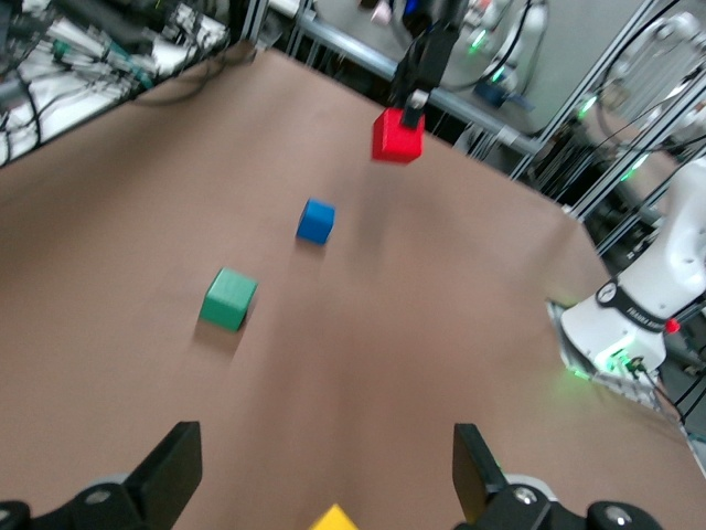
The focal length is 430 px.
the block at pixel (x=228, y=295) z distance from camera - 0.525 m.
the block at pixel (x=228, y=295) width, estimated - 0.051 m.
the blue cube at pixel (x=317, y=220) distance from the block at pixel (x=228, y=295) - 0.238 m.
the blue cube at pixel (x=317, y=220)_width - 0.053 m.
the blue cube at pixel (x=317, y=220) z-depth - 0.712 m.
